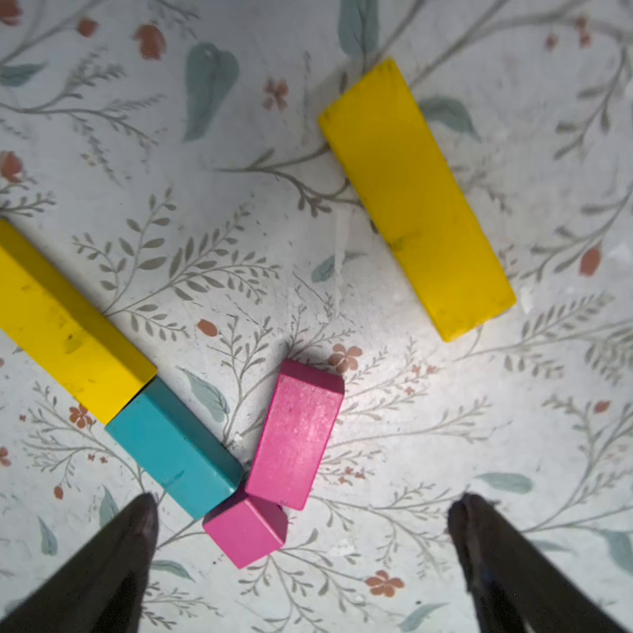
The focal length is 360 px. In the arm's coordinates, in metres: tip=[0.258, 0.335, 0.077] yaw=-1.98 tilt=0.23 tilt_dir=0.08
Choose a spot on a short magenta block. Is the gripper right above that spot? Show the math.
Short magenta block: pixel (305, 405)
Where the gripper would land: (331, 406)
Offset right in the picture ≈ -0.010 m
Offset up in the picture ≈ 0.000 m
Picture right, in the arm's axes = (cos(yaw), sin(yaw)) = (cos(-1.98), sin(-1.98)) = (-0.398, -0.917)
Picture up, in the arm's axes = (-sin(yaw), cos(yaw)) = (0.917, -0.398)
Move = offset right × picture right + offset up × picture up = -0.010 × (-0.398, -0.917) + 0.000 × (0.917, -0.398) = (0.004, 0.009) m
New position = tip + move = (0.258, 0.335) + (0.004, 0.009) = (0.262, 0.344) m
Distance to move = √(0.004² + 0.009²) = 0.010 m
Lined up (within 0.02 m)? 0.010 < 0.02, so yes
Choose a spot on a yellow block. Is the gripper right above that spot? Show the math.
Yellow block: pixel (376, 128)
Where the gripper would land: (331, 406)
Offset right in the picture ≈ 0.014 m
Offset up in the picture ≈ 0.098 m
Picture right, in the arm's axes = (cos(yaw), sin(yaw)) = (cos(-1.98), sin(-1.98)) = (-0.398, -0.917)
Picture up, in the arm's axes = (-sin(yaw), cos(yaw)) = (0.917, -0.398)
Move = offset right × picture right + offset up × picture up = 0.014 × (-0.398, -0.917) + 0.098 × (0.917, -0.398) = (0.084, -0.052) m
New position = tip + move = (0.258, 0.335) + (0.084, -0.052) = (0.342, 0.283) m
Distance to move = √(0.084² + (-0.052)²) = 0.099 m
Lined up (within 0.02 m)? 0.099 ≥ 0.02, so no
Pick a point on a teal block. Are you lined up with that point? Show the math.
Teal block: pixel (157, 429)
Where the gripper would land: (331, 406)
Offset right in the picture ≈ -0.076 m
Offset up in the picture ≈ -0.014 m
Picture right, in the arm's axes = (cos(yaw), sin(yaw)) = (cos(-1.98), sin(-1.98)) = (-0.398, -0.917)
Picture up, in the arm's axes = (-sin(yaw), cos(yaw)) = (0.917, -0.398)
Move = offset right × picture right + offset up × picture up = -0.076 × (-0.398, -0.917) + (-0.014) × (0.917, -0.398) = (0.017, 0.075) m
New position = tip + move = (0.258, 0.335) + (0.017, 0.075) = (0.275, 0.410) m
Distance to move = √(0.017² + 0.075²) = 0.077 m
Lined up (within 0.02 m)? 0.077 ≥ 0.02, so no
